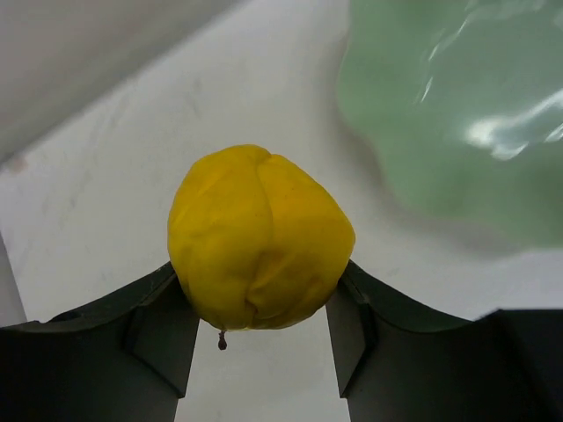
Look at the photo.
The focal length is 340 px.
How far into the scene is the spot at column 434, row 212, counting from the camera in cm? Approx. 25.1 cm
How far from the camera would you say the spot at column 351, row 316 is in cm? Approx. 9.1 cm
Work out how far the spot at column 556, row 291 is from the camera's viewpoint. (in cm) Approx. 24.0 cm
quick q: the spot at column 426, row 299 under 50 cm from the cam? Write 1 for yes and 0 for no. 1
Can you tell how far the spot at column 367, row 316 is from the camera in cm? Approx. 7.7 cm
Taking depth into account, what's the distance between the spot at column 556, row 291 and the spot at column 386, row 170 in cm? Approx. 14.8 cm
